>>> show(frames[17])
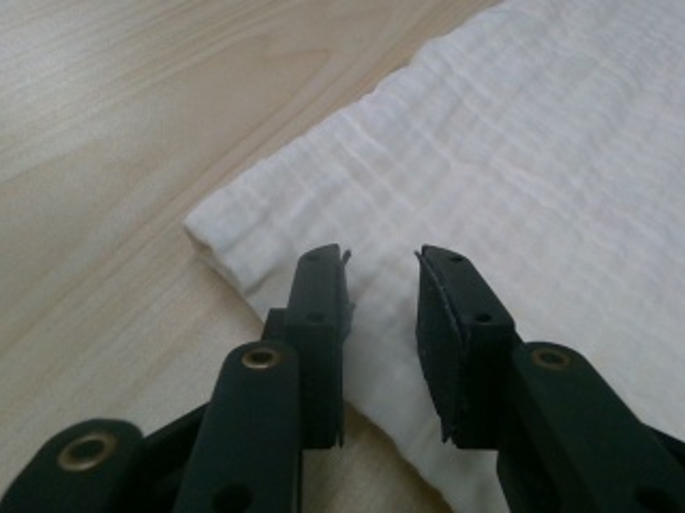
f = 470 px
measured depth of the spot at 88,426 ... 6.1cm
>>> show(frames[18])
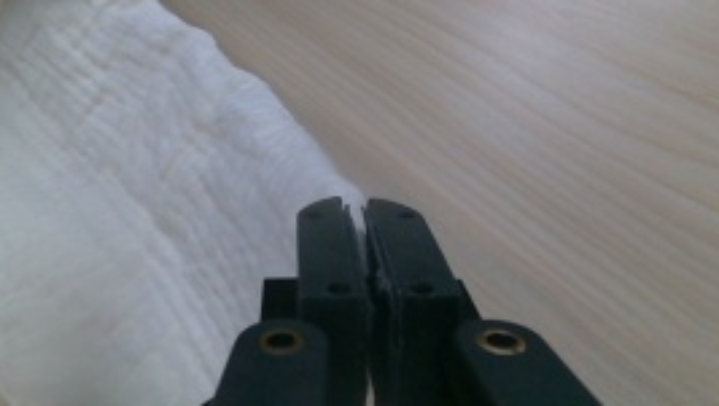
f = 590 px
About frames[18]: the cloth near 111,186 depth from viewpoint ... 23.4cm
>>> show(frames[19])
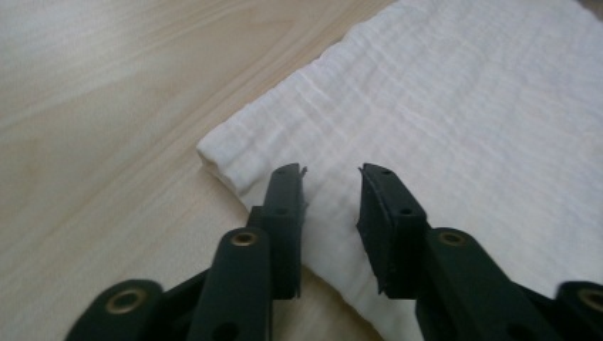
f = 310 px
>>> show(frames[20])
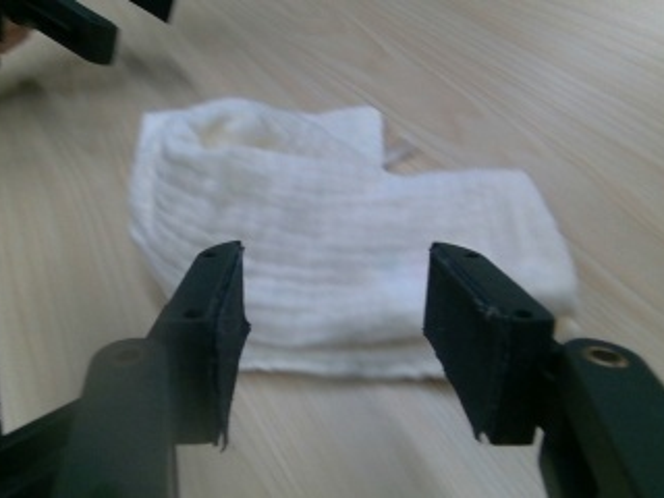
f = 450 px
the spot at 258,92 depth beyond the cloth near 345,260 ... 8.7cm
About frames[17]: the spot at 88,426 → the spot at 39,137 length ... 10.9cm
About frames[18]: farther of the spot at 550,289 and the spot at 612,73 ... The spot at 612,73
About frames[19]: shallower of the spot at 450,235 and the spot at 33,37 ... The spot at 450,235
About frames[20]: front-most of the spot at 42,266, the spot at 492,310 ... The spot at 492,310
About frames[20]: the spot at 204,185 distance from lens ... 19.0cm
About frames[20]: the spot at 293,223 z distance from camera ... 19.5cm
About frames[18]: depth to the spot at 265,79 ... 28.7cm
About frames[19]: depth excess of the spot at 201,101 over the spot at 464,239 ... 6.8cm
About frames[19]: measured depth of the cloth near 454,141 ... 13.8cm
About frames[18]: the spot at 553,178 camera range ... 23.3cm
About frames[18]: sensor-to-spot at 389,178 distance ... 24.0cm
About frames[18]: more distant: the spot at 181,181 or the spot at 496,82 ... The spot at 496,82
